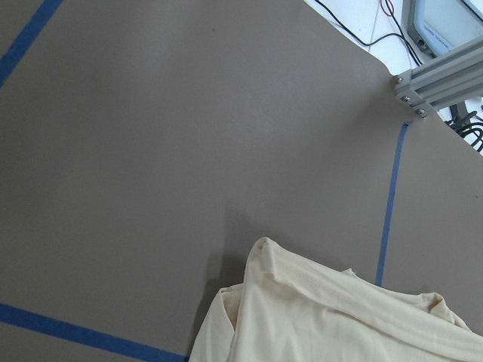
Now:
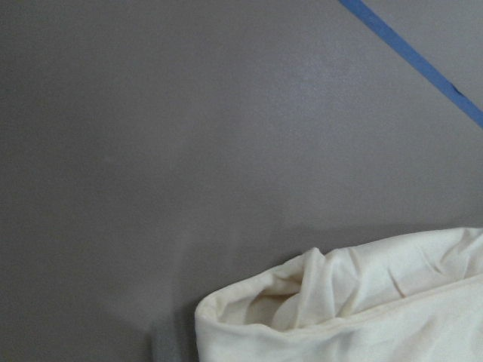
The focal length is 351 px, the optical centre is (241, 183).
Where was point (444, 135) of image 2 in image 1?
out of view
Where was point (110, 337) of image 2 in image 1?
out of view
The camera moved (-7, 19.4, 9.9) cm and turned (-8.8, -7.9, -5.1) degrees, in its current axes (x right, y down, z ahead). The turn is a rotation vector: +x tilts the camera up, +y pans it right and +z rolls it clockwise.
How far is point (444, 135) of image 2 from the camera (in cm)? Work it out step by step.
Match in image 1: out of view, so can't triangulate
Depth by eye ≈ 21.8 cm
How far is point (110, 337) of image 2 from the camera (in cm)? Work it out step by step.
Match in image 1: out of view, so can't triangulate
Depth by eye ≈ 14.2 cm
